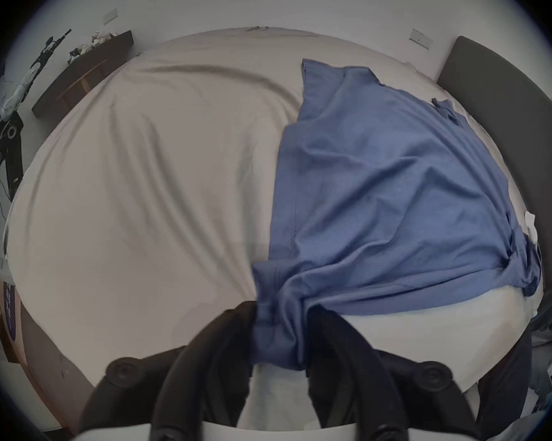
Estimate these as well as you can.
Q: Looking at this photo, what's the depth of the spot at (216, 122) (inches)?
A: 7.6
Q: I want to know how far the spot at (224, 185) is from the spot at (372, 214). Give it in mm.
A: 141
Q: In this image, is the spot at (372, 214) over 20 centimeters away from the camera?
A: Nope
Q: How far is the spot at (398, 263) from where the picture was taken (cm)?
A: 14.9
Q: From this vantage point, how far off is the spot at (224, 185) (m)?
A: 0.152
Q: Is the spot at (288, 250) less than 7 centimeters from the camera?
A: Nope
